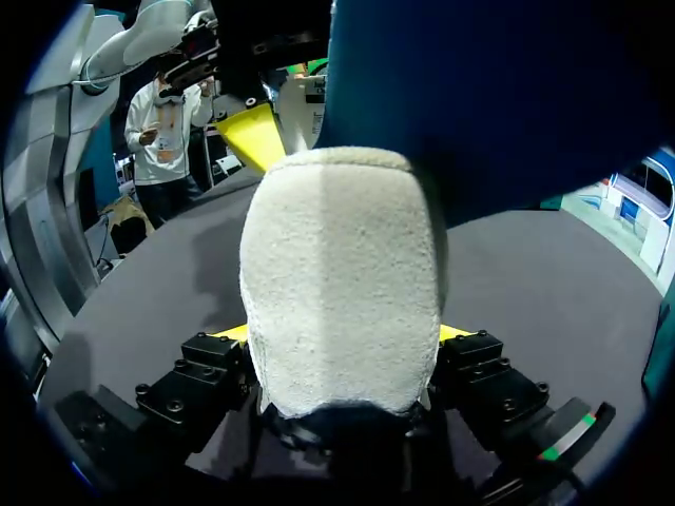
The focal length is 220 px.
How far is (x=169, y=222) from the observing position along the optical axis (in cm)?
34.1

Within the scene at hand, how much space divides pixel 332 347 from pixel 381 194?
40 millimetres

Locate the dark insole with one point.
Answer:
[475,105]

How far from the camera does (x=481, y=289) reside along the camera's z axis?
17.4 cm

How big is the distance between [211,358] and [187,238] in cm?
29.2

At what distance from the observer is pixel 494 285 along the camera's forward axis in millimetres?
177

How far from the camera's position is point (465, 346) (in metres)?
0.07

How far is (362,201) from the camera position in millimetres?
52

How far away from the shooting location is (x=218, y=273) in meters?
0.21

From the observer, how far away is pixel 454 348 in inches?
2.67

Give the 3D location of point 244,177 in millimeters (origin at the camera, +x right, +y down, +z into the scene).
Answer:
(-303, -201, 626)

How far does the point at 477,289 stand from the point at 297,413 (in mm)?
184

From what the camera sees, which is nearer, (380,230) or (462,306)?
(380,230)

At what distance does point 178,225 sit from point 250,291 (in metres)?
0.39

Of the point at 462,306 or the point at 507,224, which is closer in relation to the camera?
the point at 462,306

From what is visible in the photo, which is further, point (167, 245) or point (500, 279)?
point (167, 245)

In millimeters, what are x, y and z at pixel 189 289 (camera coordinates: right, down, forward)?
(-152, 47, 182)

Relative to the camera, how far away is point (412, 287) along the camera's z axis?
53 mm
